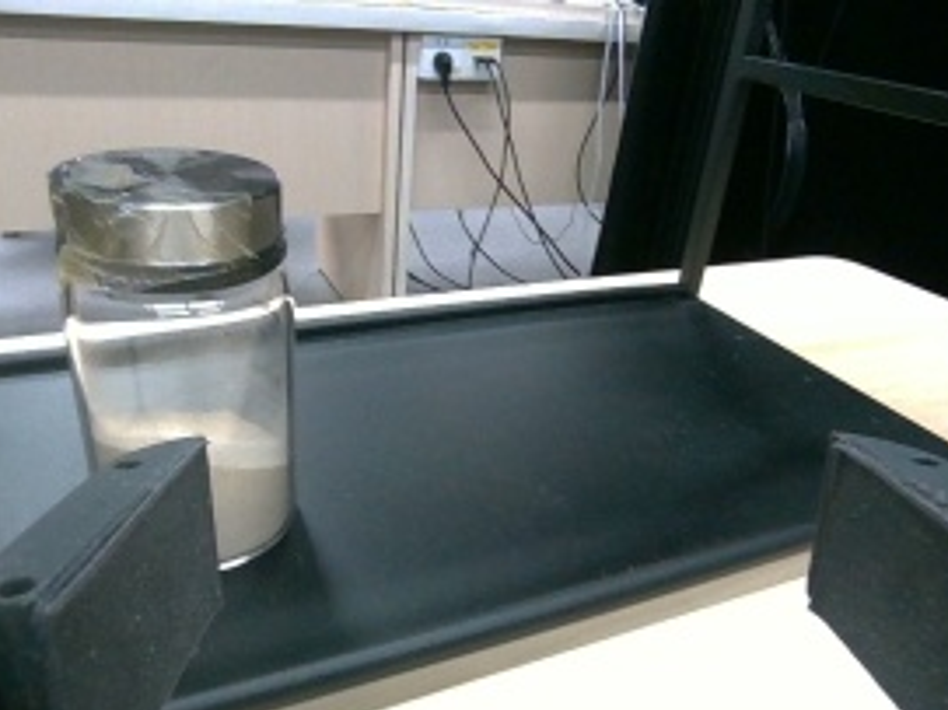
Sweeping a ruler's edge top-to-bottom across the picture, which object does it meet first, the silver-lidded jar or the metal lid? The metal lid
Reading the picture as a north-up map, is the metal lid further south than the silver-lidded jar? No
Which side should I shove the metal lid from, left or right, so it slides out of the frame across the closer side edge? Right
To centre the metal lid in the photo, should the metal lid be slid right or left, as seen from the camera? Right
